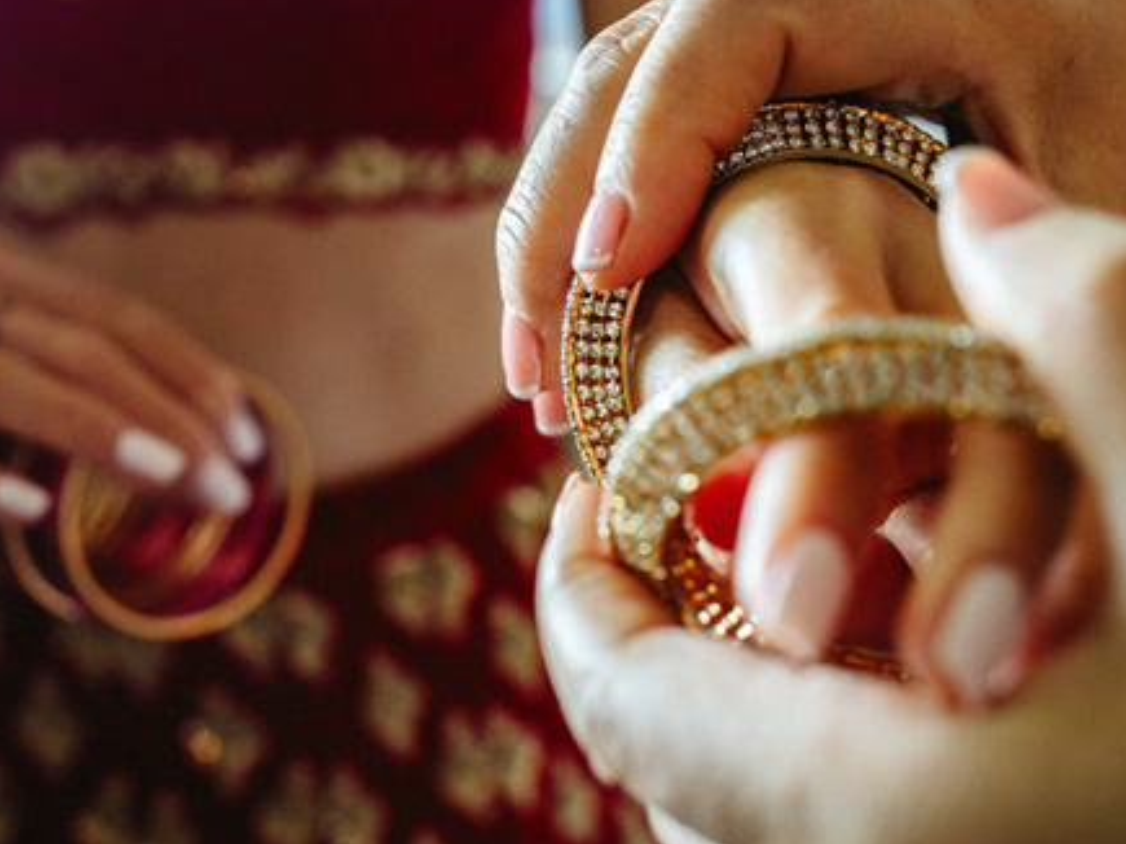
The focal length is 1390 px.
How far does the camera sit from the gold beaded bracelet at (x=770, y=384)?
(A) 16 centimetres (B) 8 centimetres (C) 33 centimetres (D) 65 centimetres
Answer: (A)
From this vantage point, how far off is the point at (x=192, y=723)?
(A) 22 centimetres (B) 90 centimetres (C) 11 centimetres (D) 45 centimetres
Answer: (D)
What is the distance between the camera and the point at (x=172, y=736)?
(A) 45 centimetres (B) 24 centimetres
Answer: (A)
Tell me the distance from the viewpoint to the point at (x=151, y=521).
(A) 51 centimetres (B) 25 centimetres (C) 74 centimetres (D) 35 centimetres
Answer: (D)
